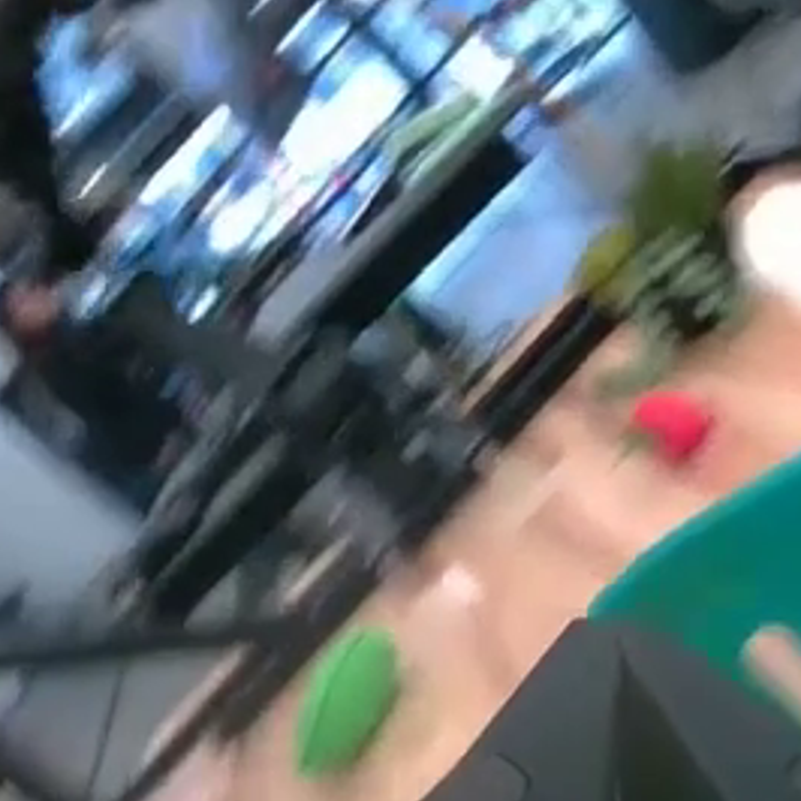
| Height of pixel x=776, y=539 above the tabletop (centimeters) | 9.9 |
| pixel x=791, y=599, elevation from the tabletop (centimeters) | 8.0 |
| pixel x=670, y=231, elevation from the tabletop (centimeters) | 6.7 |
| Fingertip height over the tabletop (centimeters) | 19.1 |
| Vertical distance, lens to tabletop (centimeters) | 25.1 |
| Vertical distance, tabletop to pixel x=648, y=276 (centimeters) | 5.6 |
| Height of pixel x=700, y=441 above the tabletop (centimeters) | 0.0 |
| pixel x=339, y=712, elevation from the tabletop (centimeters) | 2.2 |
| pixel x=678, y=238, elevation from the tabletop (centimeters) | 6.2 |
